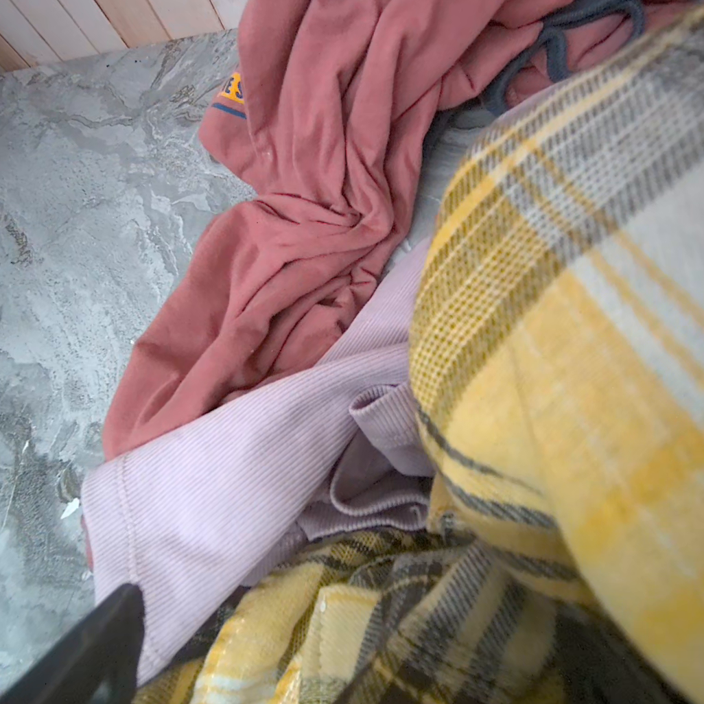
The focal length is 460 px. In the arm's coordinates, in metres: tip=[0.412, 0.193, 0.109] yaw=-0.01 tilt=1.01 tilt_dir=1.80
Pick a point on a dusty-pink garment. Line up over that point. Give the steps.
Dusty-pink garment: at (382, 31)
Going straight down, the gripper lands at: (436, 608)
Offset right in the picture ≈ 0.015 m (measured in the arm's xy plane; from this camera angle, the point appears left of the landing spot)
Offset up in the picture ≈ 0.183 m
Picture right, in the arm's axes = (cos(yaw), sin(yaw)) = (cos(-0.01), sin(-0.01)) = (1.000, -0.010)
Picture up, in the arm's axes = (-sin(yaw), cos(yaw)) = (0.010, 1.000)
Move = offset right × picture right + offset up × picture up = 0.015 × (1.000, -0.010) + 0.183 × (0.010, 1.000) = (0.017, 0.183) m
Goal = tip + move = (0.412, 0.193) + (0.017, 0.183) = (0.429, 0.376) m
Distance to move = √(0.017² + 0.183²) = 0.184 m
Lined up already (within 0.02 m)? 0.184 ≥ 0.02, so no
